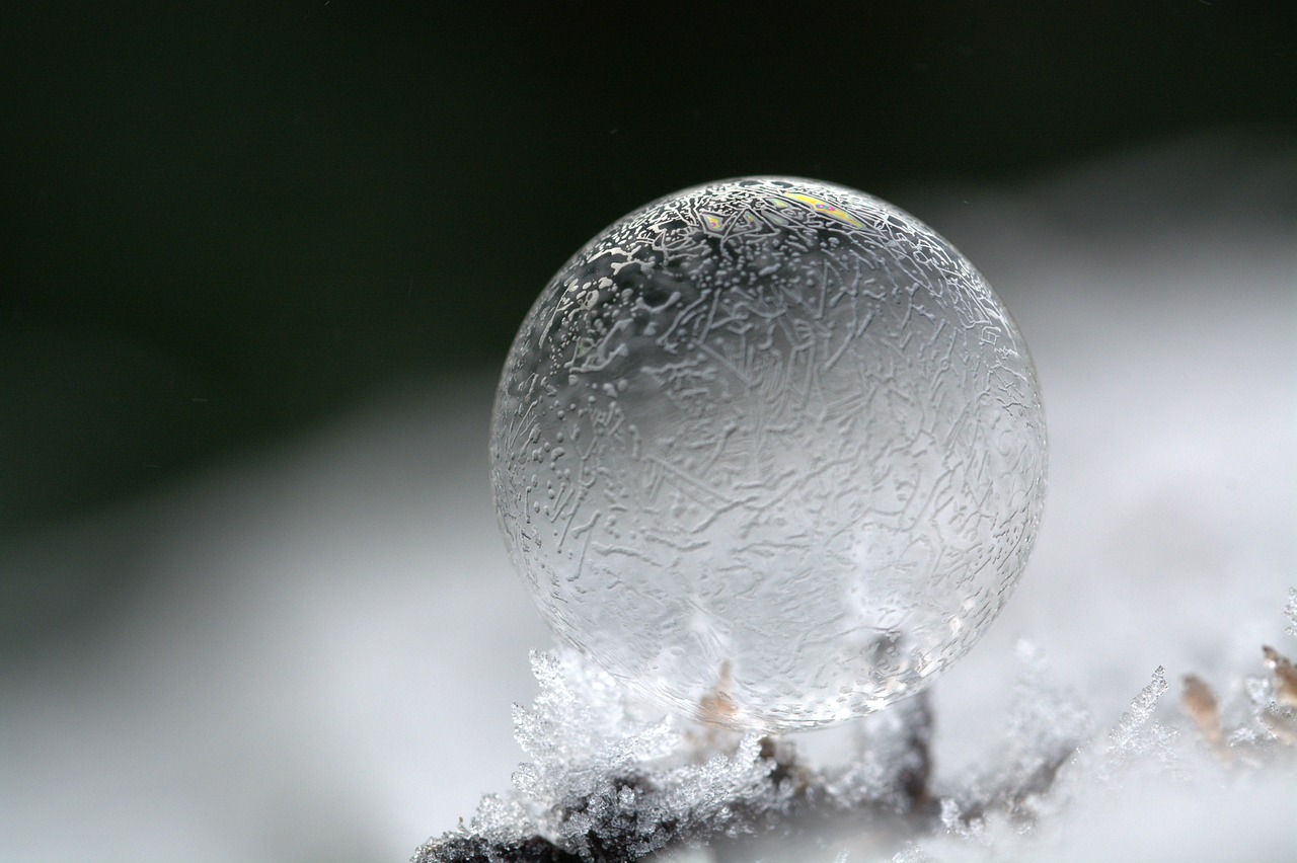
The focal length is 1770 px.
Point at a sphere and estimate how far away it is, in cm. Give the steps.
Pixel: (768, 454)
Edges: (515, 341), (1024, 562)
Size in the image = sqrt((1024 - 515)^2 + (562 - 341)^2) = 555 px
True size ≈ 3.5 cm
Distance = focal length * true size / size in the image = 1770 * 3.5 / 555 = 11.2 cm
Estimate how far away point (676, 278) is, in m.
0.112
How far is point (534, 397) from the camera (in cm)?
11.5
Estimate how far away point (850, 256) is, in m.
0.112
